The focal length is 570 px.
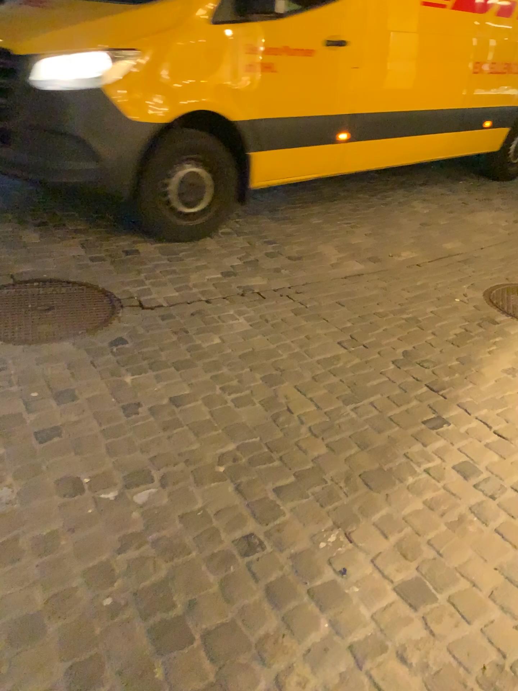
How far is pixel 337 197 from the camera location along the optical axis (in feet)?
16.4

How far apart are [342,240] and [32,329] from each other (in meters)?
2.33

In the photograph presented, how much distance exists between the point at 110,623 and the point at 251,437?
83 cm

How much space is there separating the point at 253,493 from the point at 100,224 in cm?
270

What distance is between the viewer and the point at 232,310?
9.85ft

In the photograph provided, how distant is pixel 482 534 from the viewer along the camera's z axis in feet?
5.57

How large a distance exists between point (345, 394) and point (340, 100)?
265cm

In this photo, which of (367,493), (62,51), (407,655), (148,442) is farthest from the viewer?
(62,51)

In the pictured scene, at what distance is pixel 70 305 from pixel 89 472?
1331 millimetres

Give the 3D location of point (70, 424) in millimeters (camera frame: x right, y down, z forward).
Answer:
(-665, 303, 2027)

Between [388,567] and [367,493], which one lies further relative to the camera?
[367,493]

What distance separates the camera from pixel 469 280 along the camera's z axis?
144 inches

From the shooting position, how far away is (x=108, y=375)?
2342 mm

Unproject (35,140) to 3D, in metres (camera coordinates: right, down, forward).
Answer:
(-1.27, -1.12, 3.26)

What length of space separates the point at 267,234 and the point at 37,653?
321cm

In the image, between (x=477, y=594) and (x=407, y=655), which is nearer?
(x=407, y=655)

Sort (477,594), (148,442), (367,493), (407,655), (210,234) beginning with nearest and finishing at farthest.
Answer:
(407,655)
(477,594)
(367,493)
(148,442)
(210,234)

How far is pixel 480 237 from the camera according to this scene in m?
4.48

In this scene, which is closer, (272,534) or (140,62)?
(272,534)

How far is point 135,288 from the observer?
3154mm

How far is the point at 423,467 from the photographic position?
196 cm

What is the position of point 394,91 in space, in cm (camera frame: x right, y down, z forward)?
(106, -192, 447)

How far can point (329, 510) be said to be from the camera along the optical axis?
68.7 inches
